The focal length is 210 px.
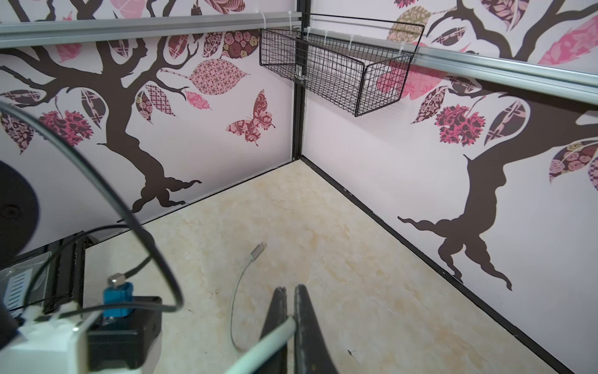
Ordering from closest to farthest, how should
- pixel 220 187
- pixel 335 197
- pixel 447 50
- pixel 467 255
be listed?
1. pixel 447 50
2. pixel 467 255
3. pixel 335 197
4. pixel 220 187

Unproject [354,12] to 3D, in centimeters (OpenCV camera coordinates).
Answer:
(16.0, -37.9, 51.7)

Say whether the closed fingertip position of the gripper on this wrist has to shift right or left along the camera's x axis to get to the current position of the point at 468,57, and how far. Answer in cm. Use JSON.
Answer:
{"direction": "right", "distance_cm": 30.1}

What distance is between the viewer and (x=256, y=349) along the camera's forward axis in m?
0.061

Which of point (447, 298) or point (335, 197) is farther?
point (335, 197)

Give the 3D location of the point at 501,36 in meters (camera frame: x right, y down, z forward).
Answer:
(0.344, -0.214, 0.341)

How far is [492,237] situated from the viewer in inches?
17.59

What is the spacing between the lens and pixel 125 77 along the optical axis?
0.479 meters

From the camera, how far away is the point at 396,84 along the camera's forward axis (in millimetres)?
499

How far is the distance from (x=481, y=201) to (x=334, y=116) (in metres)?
0.432

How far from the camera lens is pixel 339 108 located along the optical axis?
665 millimetres

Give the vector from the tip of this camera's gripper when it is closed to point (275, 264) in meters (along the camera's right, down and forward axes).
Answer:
(-0.036, 0.153, 0.427)

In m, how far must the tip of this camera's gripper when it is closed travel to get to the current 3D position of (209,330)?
0.429

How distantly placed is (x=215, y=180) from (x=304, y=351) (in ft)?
2.458

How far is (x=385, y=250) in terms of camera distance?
0.558 metres

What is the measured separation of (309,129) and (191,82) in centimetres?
43.0

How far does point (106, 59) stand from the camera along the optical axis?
0.446 m

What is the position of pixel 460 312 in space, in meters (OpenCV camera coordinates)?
(0.367, 0.271, 0.450)

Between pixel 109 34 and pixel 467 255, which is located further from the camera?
pixel 467 255

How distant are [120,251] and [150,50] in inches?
18.50

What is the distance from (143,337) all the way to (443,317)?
0.552 m

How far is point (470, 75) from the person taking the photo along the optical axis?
0.354 metres

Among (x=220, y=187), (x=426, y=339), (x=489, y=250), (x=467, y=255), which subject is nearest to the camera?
(x=426, y=339)

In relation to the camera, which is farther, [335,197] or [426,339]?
[335,197]

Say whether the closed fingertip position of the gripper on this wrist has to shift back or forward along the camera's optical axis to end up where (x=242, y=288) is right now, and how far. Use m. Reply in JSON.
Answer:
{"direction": "forward", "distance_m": 0.383}

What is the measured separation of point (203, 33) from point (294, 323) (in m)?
0.629

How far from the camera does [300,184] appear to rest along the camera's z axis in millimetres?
745
